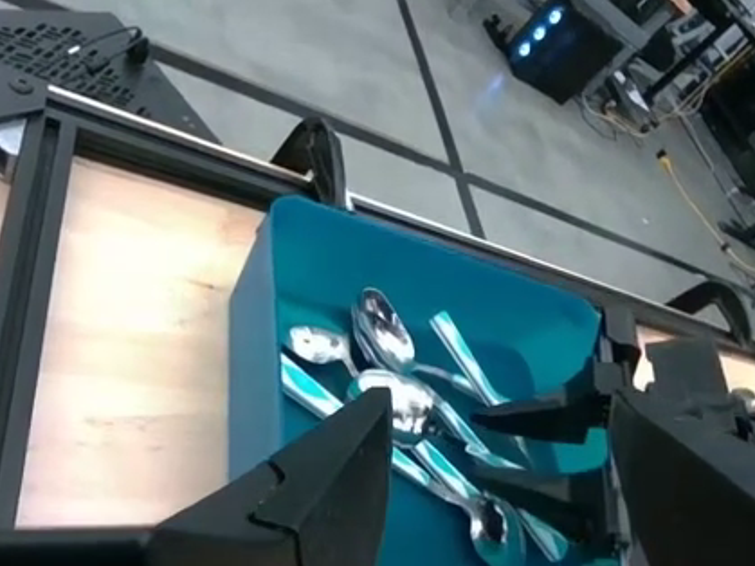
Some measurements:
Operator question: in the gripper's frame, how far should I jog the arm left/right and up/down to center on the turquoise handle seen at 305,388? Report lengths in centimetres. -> Left by 8.5 cm; down by 8.4 cm
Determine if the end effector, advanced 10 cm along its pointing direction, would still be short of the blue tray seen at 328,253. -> Yep
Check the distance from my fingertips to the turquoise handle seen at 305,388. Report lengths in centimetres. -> 21.0 cm
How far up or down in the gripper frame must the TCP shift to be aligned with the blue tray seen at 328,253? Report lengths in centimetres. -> Down by 2.5 cm
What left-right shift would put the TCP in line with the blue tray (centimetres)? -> Left by 7.8 cm
